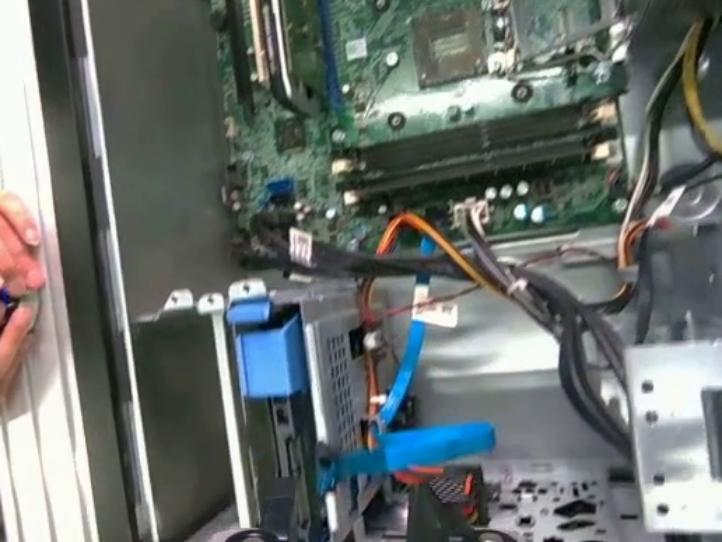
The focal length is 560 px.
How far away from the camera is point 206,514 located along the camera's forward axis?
293 mm

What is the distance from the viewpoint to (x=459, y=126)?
0.338 meters

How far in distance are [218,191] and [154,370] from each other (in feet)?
0.460

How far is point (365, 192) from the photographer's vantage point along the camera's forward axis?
1.114ft

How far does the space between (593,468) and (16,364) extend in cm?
45.3

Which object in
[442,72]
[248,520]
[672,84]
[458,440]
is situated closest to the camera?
[458,440]

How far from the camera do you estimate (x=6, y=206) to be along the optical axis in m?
0.445

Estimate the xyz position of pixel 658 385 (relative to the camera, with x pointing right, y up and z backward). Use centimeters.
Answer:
(9.6, -3.7, -18.3)

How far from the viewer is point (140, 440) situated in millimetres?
234

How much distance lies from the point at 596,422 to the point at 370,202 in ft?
0.619

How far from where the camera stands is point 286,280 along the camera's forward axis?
1.274 feet

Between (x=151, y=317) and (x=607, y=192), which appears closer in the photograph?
(x=151, y=317)

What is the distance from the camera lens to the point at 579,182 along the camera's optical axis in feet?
1.064

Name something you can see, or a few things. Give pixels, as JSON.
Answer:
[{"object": "blue flat cable", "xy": [419, 443]}]

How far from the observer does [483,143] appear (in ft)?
1.088

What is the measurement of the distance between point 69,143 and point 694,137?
12.61 inches

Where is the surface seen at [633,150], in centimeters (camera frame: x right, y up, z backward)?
(15.2, 6.7, -32.0)

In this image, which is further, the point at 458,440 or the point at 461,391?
the point at 461,391
